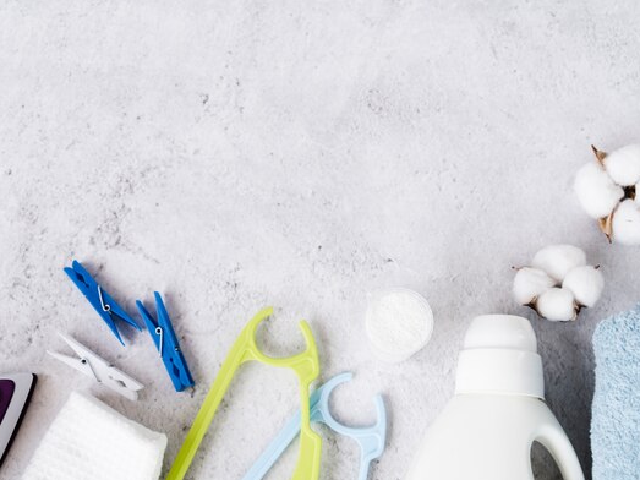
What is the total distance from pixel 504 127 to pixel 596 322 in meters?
0.22

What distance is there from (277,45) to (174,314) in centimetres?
31

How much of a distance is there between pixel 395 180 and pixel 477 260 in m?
0.12

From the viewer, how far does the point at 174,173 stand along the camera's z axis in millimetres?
825

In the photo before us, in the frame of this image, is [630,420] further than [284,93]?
No

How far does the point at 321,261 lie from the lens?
2.60 feet

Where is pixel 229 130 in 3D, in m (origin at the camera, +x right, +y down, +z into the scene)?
(-0.10, -0.12, 0.82)

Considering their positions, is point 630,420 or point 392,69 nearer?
point 630,420

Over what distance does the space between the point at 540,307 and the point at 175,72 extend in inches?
18.2

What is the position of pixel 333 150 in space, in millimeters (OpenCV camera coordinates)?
(14, -96, 804)

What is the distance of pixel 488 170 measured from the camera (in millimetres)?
781

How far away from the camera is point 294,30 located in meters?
0.83

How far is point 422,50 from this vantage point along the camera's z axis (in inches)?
31.7

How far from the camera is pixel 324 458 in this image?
2.53 feet

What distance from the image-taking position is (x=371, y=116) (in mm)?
803

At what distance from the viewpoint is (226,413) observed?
789 mm

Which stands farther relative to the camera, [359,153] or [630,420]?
[359,153]

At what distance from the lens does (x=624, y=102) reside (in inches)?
30.5

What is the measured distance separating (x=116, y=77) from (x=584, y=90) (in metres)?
0.51

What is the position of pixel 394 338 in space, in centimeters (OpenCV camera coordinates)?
(7, 9, 73)

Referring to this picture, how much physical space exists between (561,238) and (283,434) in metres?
0.35
